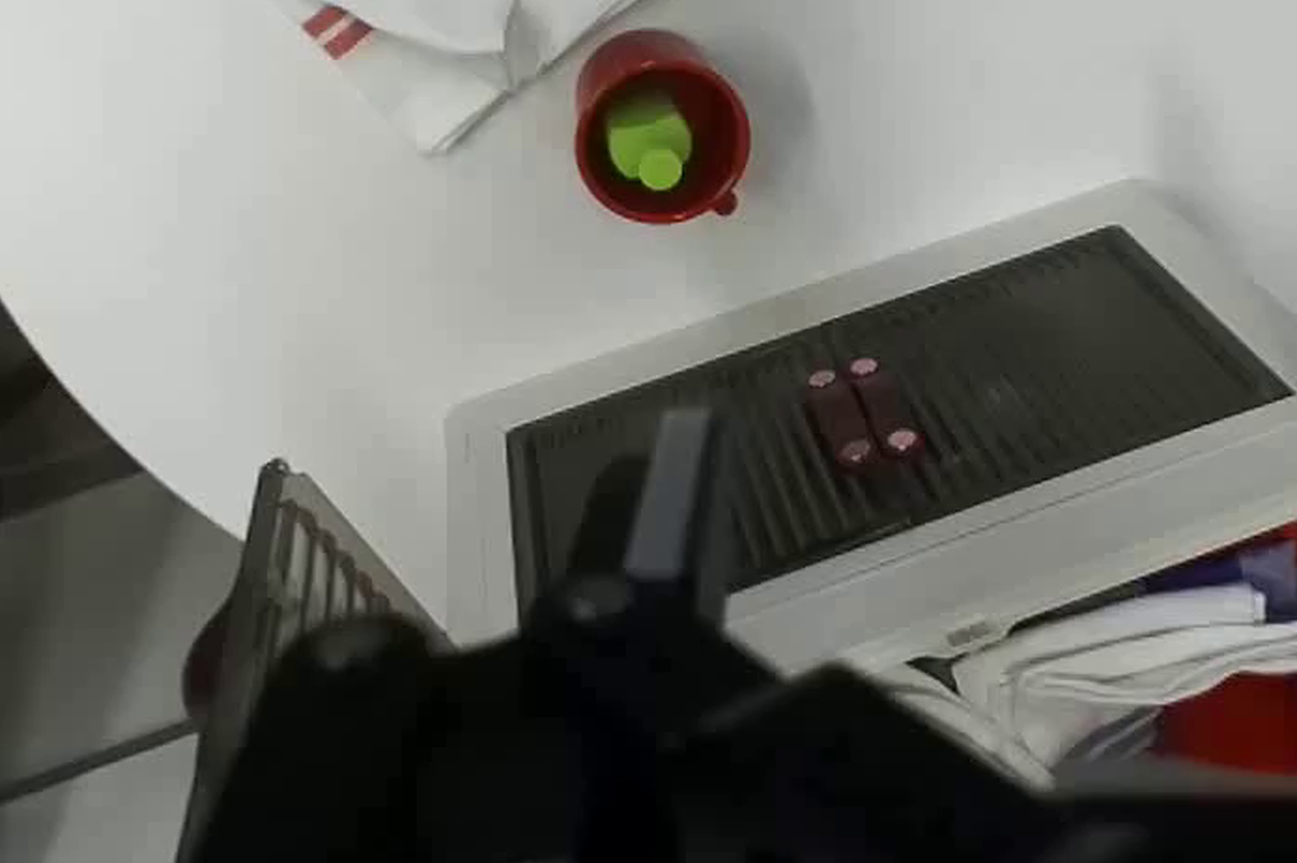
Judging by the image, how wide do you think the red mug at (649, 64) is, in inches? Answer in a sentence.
To fit around the red mug at (649, 64), the fingers should spread 3.7 inches.
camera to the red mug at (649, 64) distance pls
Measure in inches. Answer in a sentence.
Looking through the camera, the red mug at (649, 64) is about 28.3 inches away.
